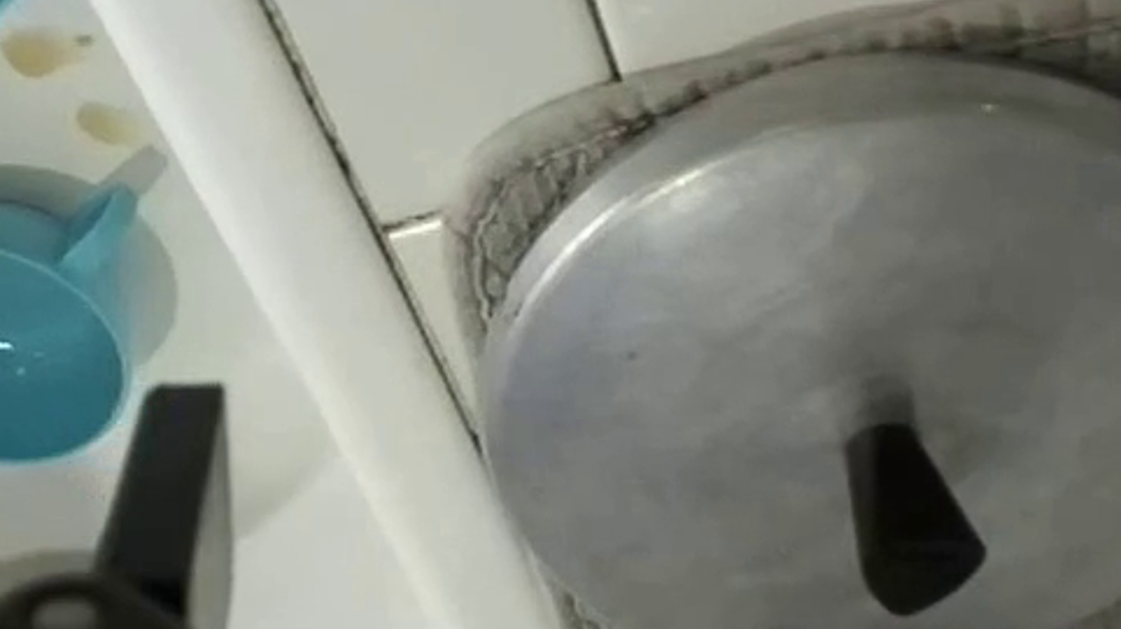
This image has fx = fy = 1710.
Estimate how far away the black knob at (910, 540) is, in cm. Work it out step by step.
Real size ≈ 3.4 cm
Edges: (849, 438), (944, 596)
Size in pixels = √((944 - 849)² + (596 - 438)²) = 184 px
Distance from the camera = focal length × real size / size in pixels = 1710 × 3.4 / 184 = 31.6 cm
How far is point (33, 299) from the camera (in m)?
0.587
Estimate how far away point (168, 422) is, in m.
0.148
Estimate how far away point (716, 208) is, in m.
0.301
